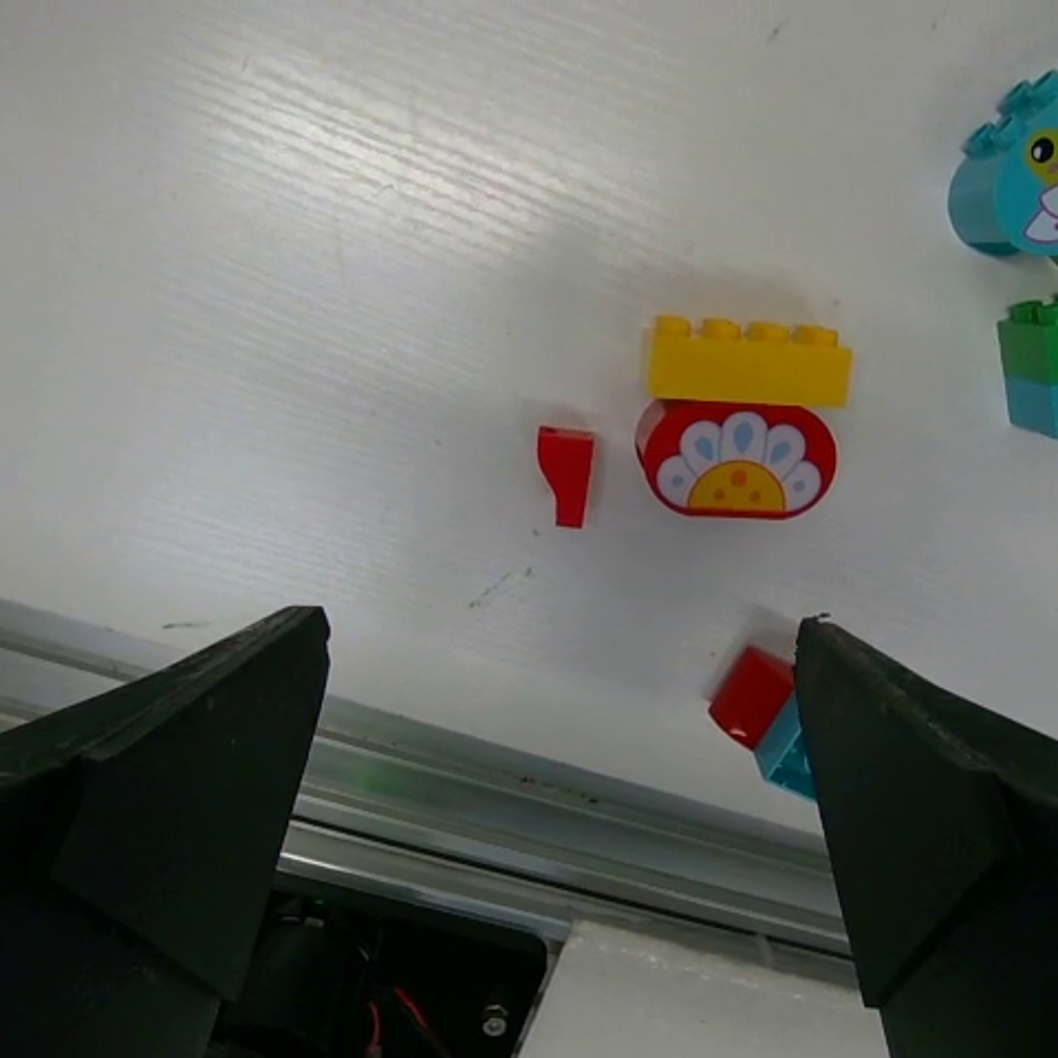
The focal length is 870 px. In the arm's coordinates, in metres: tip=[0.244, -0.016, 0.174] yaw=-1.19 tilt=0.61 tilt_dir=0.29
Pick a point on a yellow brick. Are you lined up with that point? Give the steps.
Yellow brick: pixel (770, 362)
Going straight down, the gripper lands at: (547, 464)
Error right in the image: about 0.070 m
Error up in the image: about 0.035 m
Image right, in the arm's axes = (cos(yaw), sin(yaw)) = (cos(-1.19), sin(-1.19)) = (0.372, -0.928)
Image up, in the arm's axes = (-sin(yaw), cos(yaw)) = (0.928, 0.372)
Move = error right * image right + error up * image up = 0.070 * (0.372, -0.928) + 0.035 * (0.928, 0.372) = (0.059, -0.052) m
New position = tip + move = (0.244, -0.016) + (0.059, -0.052) = (0.303, -0.068) m
Length of the move = sqrt(0.059^2 + (-0.052)^2) = 0.079 m
Lined up (within 0.02 m)? 0.079 >= 0.02, so no
